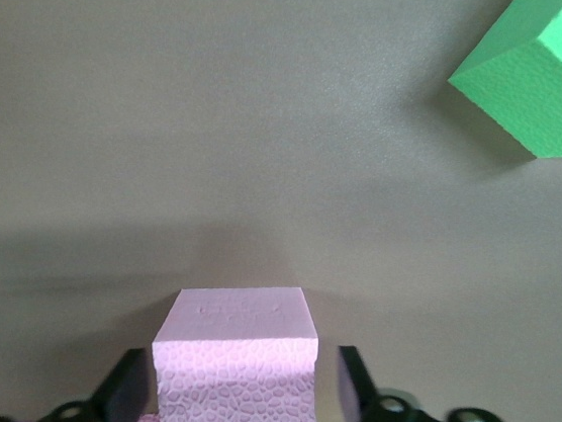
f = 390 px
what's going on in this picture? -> a black two-fingered gripper has its fingers on either side of a pale pink block on a plain grey surface, with a bright green block off in the top right corner.
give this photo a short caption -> gripper with pink and green blocks
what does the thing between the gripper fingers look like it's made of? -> foam
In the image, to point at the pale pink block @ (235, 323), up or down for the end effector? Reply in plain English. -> Up, in the image.
